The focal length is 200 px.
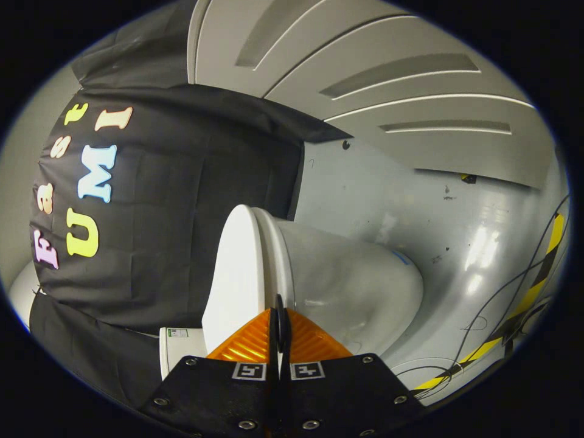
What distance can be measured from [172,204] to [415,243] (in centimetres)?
104.1

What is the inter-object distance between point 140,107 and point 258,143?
800 mm

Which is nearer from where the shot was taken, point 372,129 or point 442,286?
point 372,129

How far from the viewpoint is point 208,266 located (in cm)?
98.1

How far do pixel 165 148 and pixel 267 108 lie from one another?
58.8 centimetres

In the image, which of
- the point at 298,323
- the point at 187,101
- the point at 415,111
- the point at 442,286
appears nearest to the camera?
the point at 298,323

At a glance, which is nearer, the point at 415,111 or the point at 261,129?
the point at 415,111

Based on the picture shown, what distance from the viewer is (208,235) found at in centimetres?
96.5

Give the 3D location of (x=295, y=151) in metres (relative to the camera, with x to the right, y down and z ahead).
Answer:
(0.026, -0.444, 1.090)

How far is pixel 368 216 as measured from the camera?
2.008 feet

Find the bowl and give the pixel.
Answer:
(356, 292)

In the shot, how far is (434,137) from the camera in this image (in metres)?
0.200

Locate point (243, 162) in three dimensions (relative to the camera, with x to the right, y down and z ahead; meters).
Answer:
(-0.249, -0.340, 0.985)

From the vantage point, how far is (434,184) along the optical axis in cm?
41.5

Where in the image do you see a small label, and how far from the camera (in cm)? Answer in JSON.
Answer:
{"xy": [177, 333], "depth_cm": 39.9}

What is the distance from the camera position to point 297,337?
0.308 ft

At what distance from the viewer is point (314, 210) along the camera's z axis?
35.09 inches

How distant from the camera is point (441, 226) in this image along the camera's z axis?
38.7cm

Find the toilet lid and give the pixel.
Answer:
[236, 277]

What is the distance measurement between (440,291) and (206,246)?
3.333 ft
